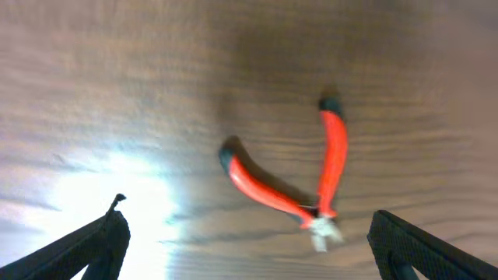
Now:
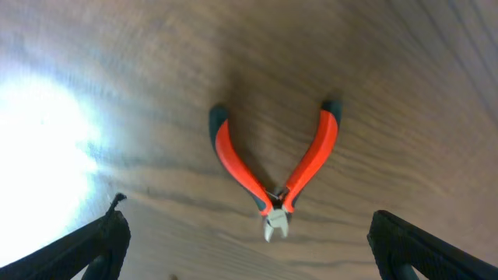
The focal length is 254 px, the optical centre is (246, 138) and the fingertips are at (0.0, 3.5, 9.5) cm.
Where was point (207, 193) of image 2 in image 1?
[247, 224]
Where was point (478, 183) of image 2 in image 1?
out of view
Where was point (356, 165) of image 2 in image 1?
[384, 147]
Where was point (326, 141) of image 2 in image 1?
[336, 138]
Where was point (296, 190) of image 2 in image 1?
[330, 193]
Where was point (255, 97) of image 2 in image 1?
[254, 125]
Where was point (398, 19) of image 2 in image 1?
out of view
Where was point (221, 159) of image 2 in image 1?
[241, 190]
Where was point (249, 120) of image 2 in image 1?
[257, 147]
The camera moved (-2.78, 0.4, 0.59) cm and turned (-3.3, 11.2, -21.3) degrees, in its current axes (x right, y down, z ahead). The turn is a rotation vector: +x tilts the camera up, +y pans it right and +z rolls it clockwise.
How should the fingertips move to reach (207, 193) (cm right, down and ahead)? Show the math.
Same point in image 1: (247, 224)
Lens distortion: small
Corrected for the turn = (247, 224) rotated by (3.3, -11.2, 21.3) degrees = (169, 196)
Shift in x = 169 - 207 = -38 px
Pixels from centre = 169 - 246 = -77 px
Depth = (focal length × move right - pixels from centre × move ahead) / shift = (254 × (-2.78) - (-77) × 0.59) / (-38) = (-706.12 - (-45.43)) / (-38) = -660.69 / (-38) = 17.4 cm
Right of the camera = (x - centre x) × depth / focal length = (207 - 246) × 17.4 / 254 = -2.7 cm
Down from the camera = (y - centre y) × depth / focal length = (193 - 138) × 17.4 / 254 = 3.8 cm
From the fingertips = (right, down, depth) - fingertips = (-2.7, 3.8, 17.4) - (0.0, 3.5, 9.5) = (-2.7, 0.3, 7.9) cm
Would the fingertips close on that exact spot? no
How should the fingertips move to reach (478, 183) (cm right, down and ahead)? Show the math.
Same point in image 1: out of view, so can't triangulate
Depth by eye ≈ 22.2 cm
Right of the camera ≈ 20.5 cm
Down from the camera ≈ 3.9 cm
From the fingertips = (right, down, depth) - fingertips = (20.5, 3.9, 22.2) - (0.0, 3.5, 9.5) = (20.5, 0.4, 12.7) cm
Would the fingertips close on that exact spot? no
